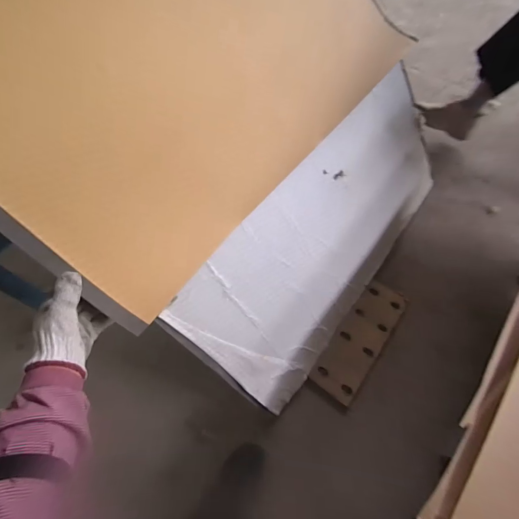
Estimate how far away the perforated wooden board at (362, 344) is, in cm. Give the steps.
Edge pixels: (390, 290), (328, 394)
Actual size ≈ 35.6 cm
Apparent size = √((390 − 328)² + (394 − 290)²) = 121 px
Focal length ≈ 300 px
Distance from the camera = focal length × actual size ÷ apparent size = 300 × 35.6 ÷ 121 = 88.3 cm
